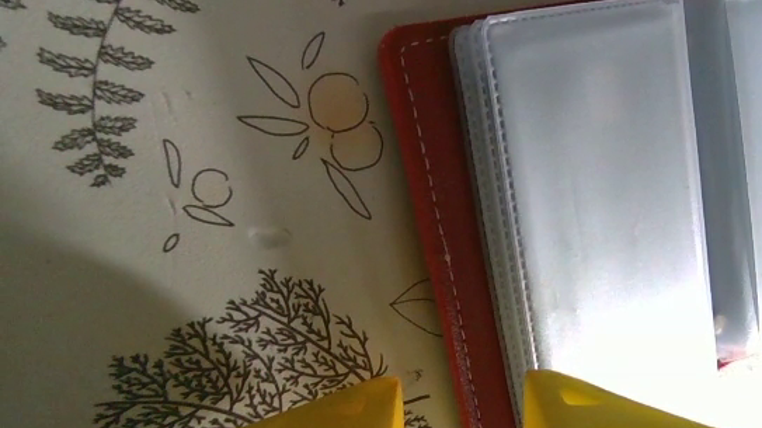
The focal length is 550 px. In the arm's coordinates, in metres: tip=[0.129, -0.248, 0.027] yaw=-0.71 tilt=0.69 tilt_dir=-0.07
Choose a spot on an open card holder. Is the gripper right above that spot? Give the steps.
Open card holder: pixel (604, 185)
Where the gripper would land: (424, 375)
Offset right in the picture ≈ 0.032 m
Offset up in the picture ≈ 0.037 m
Picture right, in the arm's axes = (cos(yaw), sin(yaw)) = (cos(-0.71), sin(-0.71)) = (0.758, -0.652)
Picture up, in the arm's axes = (-sin(yaw), cos(yaw)) = (0.652, 0.758)
Move = offset right · picture right + offset up · picture up = 0.032 · (0.758, -0.652) + 0.037 · (0.652, 0.758) = (0.048, 0.007) m
Target = tip + move = (0.129, -0.248) + (0.048, 0.007) = (0.177, -0.241) m
Distance to move = √(0.048² + 0.007²) = 0.049 m
Lined up (within 0.02 m)? 0.049 ≥ 0.02, so no
